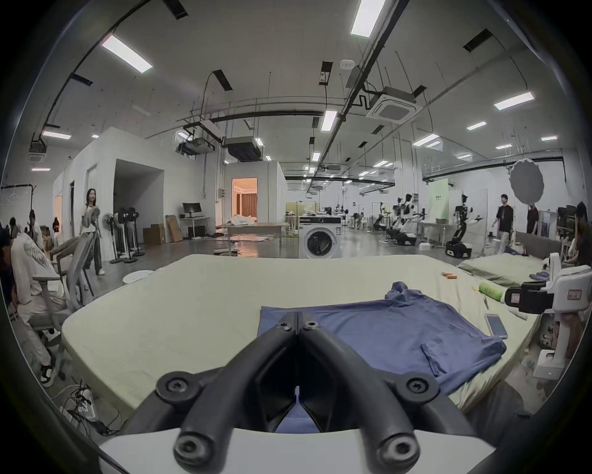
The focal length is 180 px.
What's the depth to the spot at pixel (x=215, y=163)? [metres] 6.223 m
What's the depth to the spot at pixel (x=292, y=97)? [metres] 5.154 m
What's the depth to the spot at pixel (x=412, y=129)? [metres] 5.933 m
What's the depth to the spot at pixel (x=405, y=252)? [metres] 3.842 m
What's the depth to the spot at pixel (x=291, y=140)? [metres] 8.925 m
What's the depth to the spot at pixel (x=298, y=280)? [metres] 0.858 m
